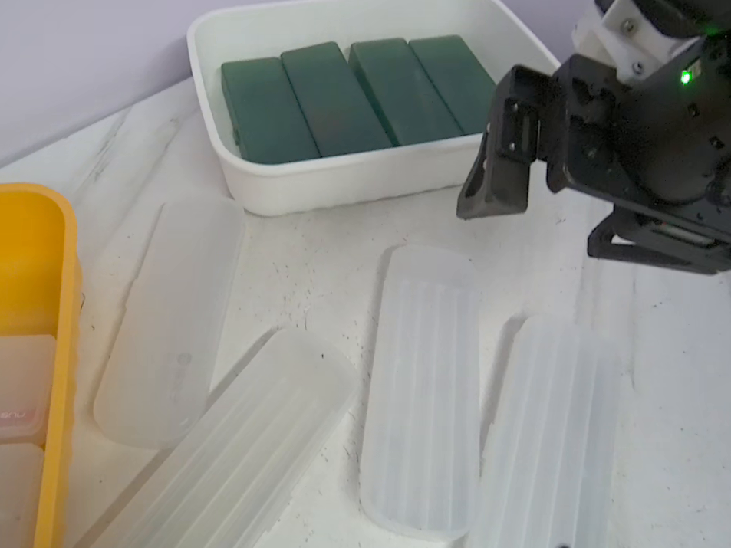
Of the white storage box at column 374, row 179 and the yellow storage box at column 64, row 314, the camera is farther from the white storage box.
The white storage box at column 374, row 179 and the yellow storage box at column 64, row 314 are twenty-seven centimetres apart.
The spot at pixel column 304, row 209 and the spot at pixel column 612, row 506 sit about thirty-two centimetres from each other.
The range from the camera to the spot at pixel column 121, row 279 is forty-one centimetres.
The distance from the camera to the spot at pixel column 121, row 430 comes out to thirty-three centimetres.
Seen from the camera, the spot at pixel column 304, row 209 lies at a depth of forty-seven centimetres.
